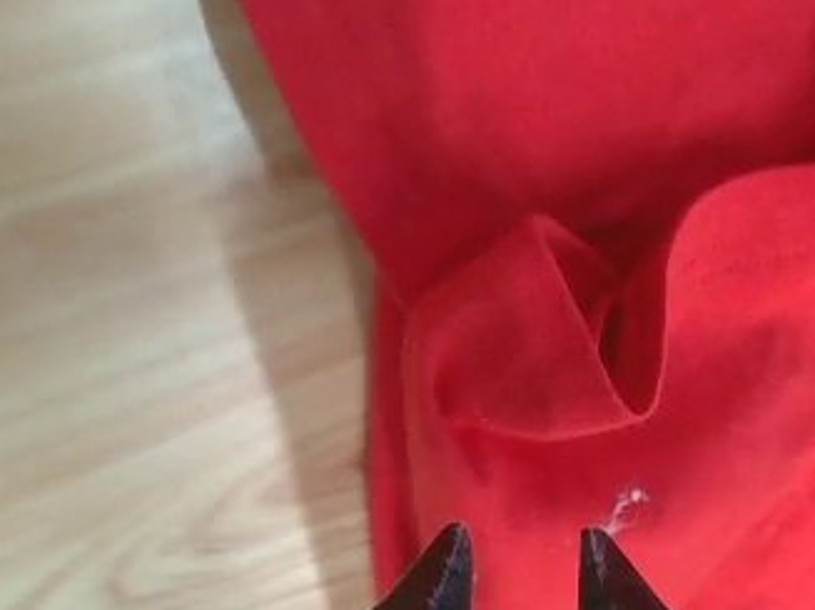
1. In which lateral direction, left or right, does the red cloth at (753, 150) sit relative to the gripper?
right
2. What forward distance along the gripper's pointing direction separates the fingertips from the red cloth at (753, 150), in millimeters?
103 millimeters
